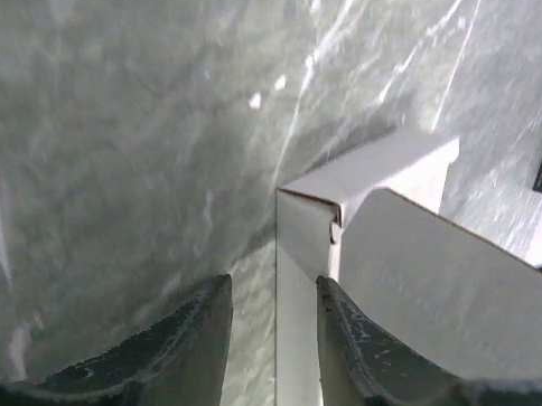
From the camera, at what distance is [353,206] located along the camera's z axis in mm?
148

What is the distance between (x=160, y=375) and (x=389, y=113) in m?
0.152

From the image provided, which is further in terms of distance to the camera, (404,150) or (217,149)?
(404,150)

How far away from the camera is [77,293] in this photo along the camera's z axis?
4.45 inches

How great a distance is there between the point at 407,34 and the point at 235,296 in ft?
0.384

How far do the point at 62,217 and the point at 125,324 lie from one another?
3.8cm

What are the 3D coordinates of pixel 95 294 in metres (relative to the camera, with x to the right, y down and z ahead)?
(-0.042, 0.022, 0.117)

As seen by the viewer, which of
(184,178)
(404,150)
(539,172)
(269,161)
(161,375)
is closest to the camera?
(161,375)

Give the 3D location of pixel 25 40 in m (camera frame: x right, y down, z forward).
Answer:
(-0.043, -0.028, 0.087)

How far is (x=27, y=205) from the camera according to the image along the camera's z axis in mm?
97

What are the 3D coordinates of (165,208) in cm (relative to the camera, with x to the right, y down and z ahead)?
(-2.7, 0.2, 12.4)

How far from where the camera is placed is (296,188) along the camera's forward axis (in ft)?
0.510

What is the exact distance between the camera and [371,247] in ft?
0.480

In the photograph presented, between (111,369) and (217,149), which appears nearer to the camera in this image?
(111,369)

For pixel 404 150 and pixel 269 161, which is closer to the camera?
pixel 269 161

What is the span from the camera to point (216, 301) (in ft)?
0.405

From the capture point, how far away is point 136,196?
0.116 m

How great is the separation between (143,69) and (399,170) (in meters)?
0.092

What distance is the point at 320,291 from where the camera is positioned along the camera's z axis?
123 millimetres

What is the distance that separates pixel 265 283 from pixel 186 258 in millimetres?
43

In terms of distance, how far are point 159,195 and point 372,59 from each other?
0.312ft

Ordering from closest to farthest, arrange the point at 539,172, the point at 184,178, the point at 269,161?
the point at 184,178, the point at 269,161, the point at 539,172

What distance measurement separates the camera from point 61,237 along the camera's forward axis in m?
0.105
